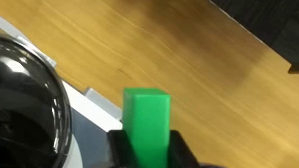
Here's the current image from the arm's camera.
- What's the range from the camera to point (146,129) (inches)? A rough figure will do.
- Estimated at 6 inches.
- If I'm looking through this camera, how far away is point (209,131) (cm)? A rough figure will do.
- The camera is 84 centimetres from point (209,131).
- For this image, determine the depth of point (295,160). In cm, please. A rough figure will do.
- Its depth is about 89 centimetres.
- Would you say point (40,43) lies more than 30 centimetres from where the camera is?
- yes
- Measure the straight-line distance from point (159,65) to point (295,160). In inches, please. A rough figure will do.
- About 14 inches apart.
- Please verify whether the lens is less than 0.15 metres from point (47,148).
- no
